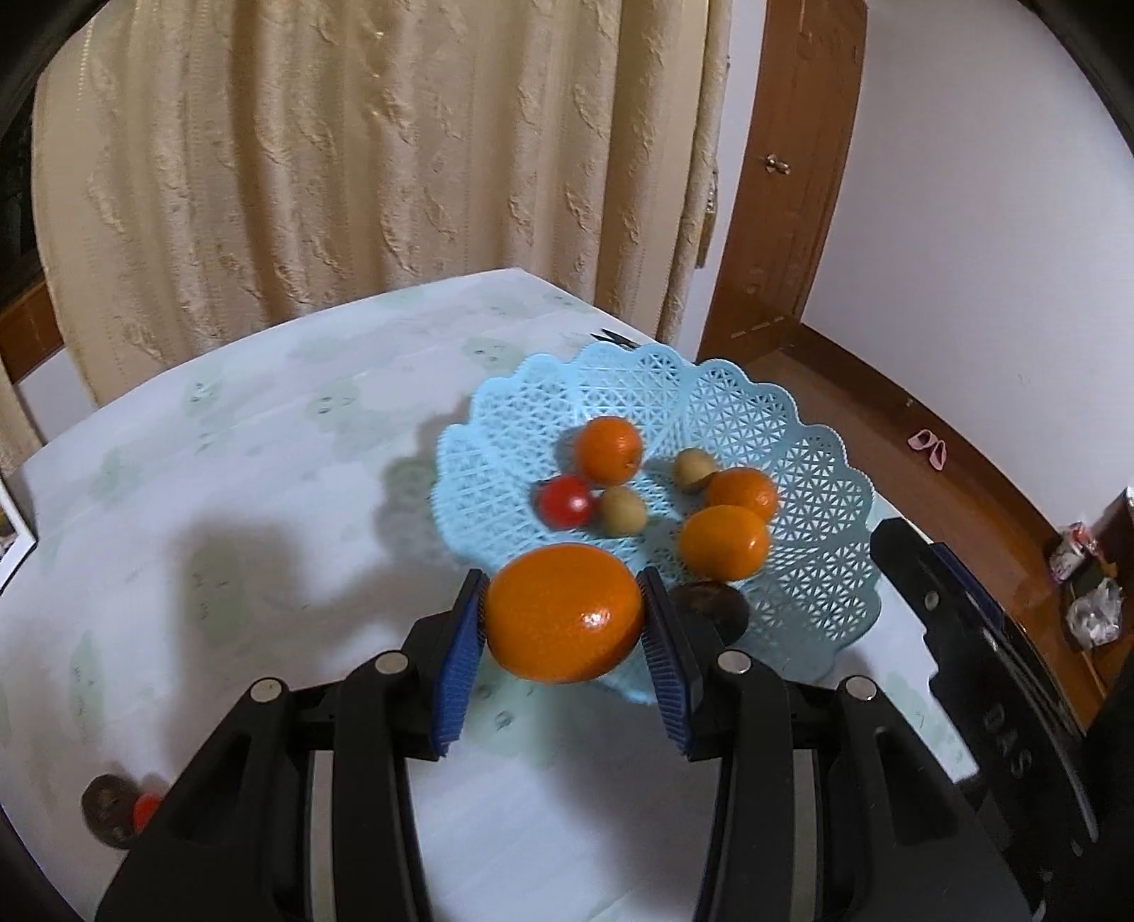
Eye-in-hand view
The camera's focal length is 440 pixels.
Measured side to side, is the orange @ (565, 606) larger than 6.2cm?
Options: Yes | No
No
I want to know how far the orange @ (565, 606) is from the camera.
Options: 14.4cm | 9.6cm
9.6cm
